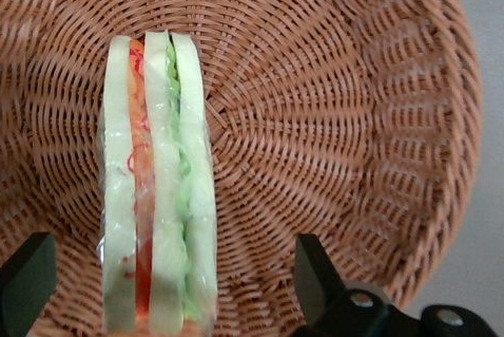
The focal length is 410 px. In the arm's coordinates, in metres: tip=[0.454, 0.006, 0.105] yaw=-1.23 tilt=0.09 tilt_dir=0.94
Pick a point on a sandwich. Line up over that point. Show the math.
Sandwich: pixel (159, 241)
Going straight down, the gripper lands at: (180, 230)
Error right in the picture ≈ -0.009 m
Error up in the picture ≈ -0.003 m
Picture right, in the arm's axes = (cos(yaw), sin(yaw)) = (cos(-1.23), sin(-1.23)) = (0.334, -0.942)
Picture up, in the arm's axes = (-sin(yaw), cos(yaw)) = (0.942, 0.334)
Move = error right · picture right + error up · picture up = -0.009 · (0.334, -0.942) + (-0.003) · (0.942, 0.334) = (-0.006, 0.007) m
Goal = tip + move = (0.454, 0.006) + (-0.006, 0.007) = (0.448, 0.013) m
Length of the move = √((-0.006)² + 0.007²) = 0.009 m
Lined up before the move (within 0.02 m)? 0.009 < 0.02, so yes
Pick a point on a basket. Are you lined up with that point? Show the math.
Basket: pixel (324, 18)
Going straight down, the gripper lands at: (180, 230)
Error right in the picture ≈ 0.077 m
Error up in the picture ≈ 0.098 m
Picture right, in the arm's axes = (cos(yaw), sin(yaw)) = (cos(-1.23), sin(-1.23)) = (0.334, -0.942)
Picture up, in the arm's axes = (-sin(yaw), cos(yaw)) = (0.942, 0.334)
Move = error right · picture right + error up · picture up = 0.077 · (0.334, -0.942) + 0.098 · (0.942, 0.334) = (0.118, -0.040) m
Goal = tip + move = (0.454, 0.006) + (0.118, -0.040) = (0.572, -0.034) m
Length of the move = √(0.118² + (-0.040)²) = 0.125 m
Lined up (within 0.02 m)? 0.125 ≥ 0.02, so no
